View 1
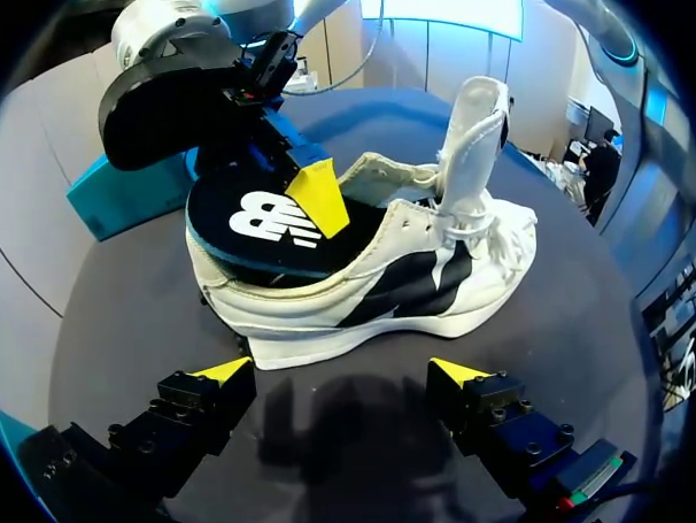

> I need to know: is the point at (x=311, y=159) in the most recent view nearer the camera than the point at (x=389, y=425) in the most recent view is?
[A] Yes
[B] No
A
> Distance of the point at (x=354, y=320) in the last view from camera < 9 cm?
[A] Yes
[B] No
B
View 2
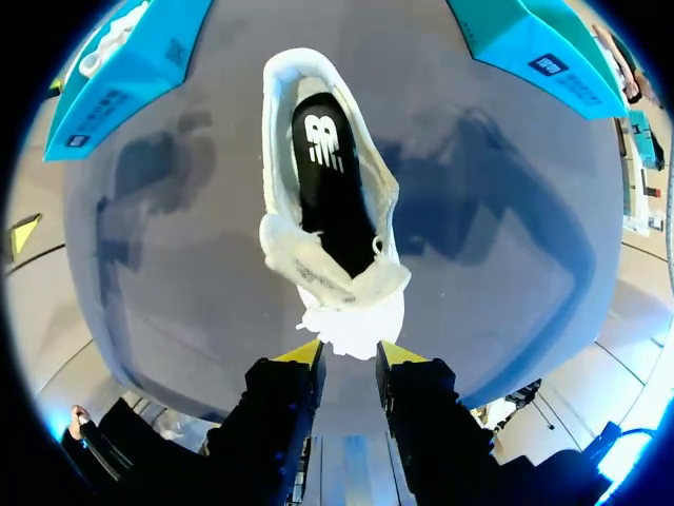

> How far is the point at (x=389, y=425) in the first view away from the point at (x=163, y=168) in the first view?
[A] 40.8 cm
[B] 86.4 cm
A
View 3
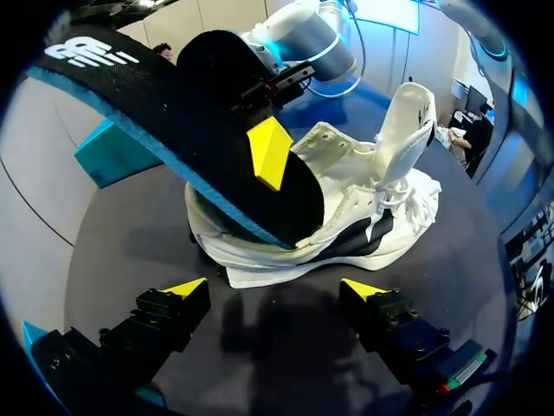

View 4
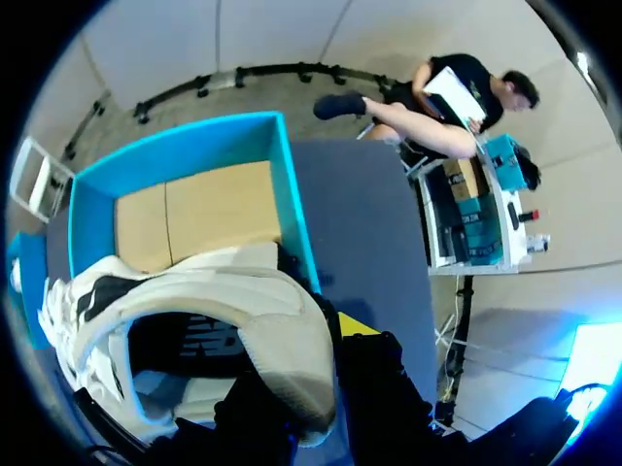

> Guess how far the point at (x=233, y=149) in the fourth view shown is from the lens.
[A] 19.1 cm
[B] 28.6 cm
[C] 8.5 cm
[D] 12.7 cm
B
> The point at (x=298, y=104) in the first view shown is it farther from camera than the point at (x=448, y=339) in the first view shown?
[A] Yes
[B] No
A
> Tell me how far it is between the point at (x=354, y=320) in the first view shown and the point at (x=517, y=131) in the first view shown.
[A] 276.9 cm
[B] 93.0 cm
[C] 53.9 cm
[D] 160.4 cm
A
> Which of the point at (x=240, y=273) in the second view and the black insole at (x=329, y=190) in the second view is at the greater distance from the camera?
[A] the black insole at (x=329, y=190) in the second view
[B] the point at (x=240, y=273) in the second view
B
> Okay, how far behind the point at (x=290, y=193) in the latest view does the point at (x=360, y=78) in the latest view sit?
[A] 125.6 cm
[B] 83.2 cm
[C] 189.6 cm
A
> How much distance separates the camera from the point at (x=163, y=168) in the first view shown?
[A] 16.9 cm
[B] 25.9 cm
B
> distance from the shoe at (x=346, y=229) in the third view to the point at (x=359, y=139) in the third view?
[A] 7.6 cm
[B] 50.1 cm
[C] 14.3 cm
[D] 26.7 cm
D
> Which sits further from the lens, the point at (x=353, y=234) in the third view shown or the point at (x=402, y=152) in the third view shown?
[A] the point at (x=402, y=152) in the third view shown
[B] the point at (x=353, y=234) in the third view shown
B
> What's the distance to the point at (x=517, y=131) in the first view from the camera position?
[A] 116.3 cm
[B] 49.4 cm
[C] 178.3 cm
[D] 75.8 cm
C
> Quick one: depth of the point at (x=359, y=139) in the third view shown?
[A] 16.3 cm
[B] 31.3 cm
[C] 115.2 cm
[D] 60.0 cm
B
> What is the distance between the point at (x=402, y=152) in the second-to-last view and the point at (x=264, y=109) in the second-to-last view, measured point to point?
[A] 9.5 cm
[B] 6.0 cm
A
